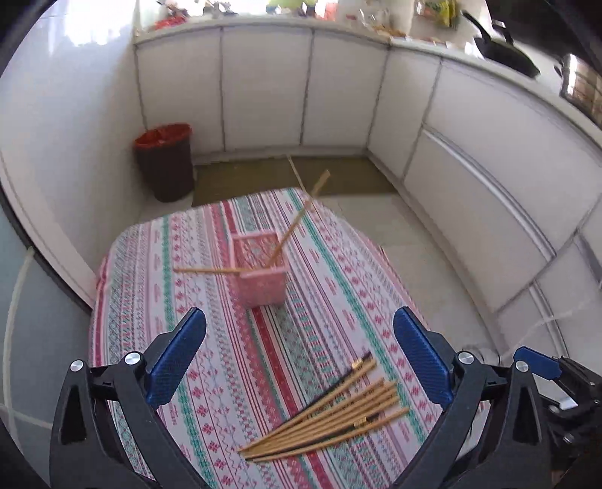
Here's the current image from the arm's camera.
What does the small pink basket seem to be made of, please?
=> Pink plastic
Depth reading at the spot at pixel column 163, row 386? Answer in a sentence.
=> The camera is separated from the spot at pixel column 163, row 386 by 0.062 metres.
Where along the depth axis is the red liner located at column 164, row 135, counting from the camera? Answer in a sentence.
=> The z-distance from the camera to the red liner located at column 164, row 135 is 0.842 metres.
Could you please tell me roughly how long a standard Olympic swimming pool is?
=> 50 metres
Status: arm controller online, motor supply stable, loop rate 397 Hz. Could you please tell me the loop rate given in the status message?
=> The loop rate is 397 Hz.
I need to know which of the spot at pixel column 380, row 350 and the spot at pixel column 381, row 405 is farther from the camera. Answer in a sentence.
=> Ranking the spot at pixel column 380, row 350 and the spot at pixel column 381, row 405 by depth, the farther comes out as the spot at pixel column 380, row 350.
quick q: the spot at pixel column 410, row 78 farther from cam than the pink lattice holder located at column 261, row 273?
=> yes
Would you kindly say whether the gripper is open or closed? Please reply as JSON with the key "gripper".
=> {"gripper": "open"}
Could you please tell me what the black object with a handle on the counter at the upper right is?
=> It is a frying pan.
